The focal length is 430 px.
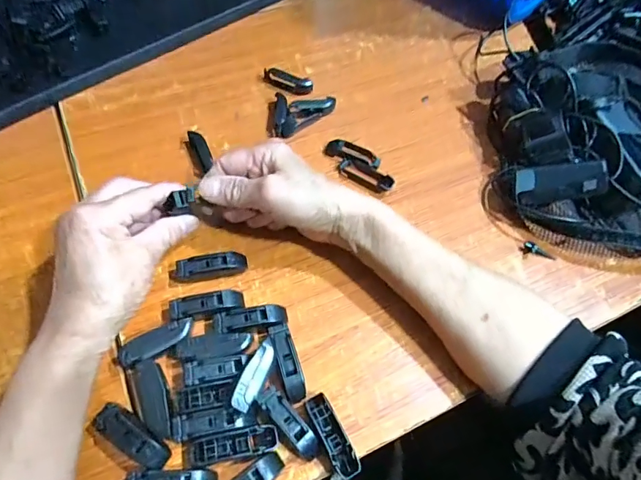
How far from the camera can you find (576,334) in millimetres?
299

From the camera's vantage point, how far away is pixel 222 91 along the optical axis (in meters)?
0.48

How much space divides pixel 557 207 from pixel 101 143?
45.4 centimetres

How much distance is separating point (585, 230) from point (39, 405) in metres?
0.43

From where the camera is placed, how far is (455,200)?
0.42 meters

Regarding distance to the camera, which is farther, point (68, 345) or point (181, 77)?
point (181, 77)

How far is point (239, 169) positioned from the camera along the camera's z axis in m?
0.34

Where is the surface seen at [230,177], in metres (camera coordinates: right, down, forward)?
(-0.070, -0.049, 0.334)

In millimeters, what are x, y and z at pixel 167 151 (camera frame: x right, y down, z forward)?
(-151, -87, 423)

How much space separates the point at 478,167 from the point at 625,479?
0.29 m

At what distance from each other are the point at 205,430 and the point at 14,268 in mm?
214

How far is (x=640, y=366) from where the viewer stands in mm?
277

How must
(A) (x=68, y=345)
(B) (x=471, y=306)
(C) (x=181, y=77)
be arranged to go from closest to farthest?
1. (A) (x=68, y=345)
2. (B) (x=471, y=306)
3. (C) (x=181, y=77)

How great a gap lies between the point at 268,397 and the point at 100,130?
12.42 inches

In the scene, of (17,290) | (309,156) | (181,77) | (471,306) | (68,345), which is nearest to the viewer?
(68,345)

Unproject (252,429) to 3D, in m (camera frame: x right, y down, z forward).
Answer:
(-0.046, 0.128, 0.290)

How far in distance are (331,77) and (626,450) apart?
42.4cm

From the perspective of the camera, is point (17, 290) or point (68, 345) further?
point (17, 290)

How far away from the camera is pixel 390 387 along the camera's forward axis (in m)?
0.33

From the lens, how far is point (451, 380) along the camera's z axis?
0.33 metres

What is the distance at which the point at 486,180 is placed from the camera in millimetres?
430

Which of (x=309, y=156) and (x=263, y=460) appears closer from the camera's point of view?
(x=263, y=460)

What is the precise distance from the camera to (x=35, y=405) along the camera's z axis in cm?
25.3
